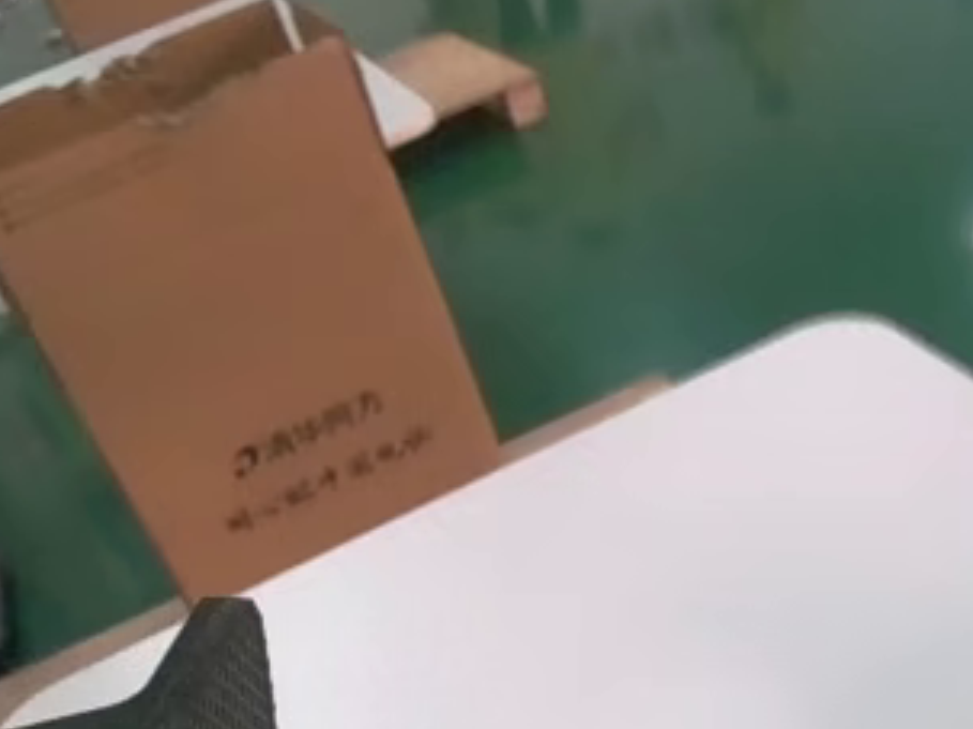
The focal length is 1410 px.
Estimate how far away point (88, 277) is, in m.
1.46
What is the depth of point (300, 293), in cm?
156.9
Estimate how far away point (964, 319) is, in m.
2.25
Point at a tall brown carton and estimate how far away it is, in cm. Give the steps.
Pixel: (232, 287)
Endpoints: (56, 377), (405, 207)
Apparent size = sqrt((405 - 56)^2 + (377 - 207)^2) = 388 px
True size: about 42.1 cm
Depth = focal length * true size / apparent size = 1410 * 42.1 / 388 = 153.0 cm
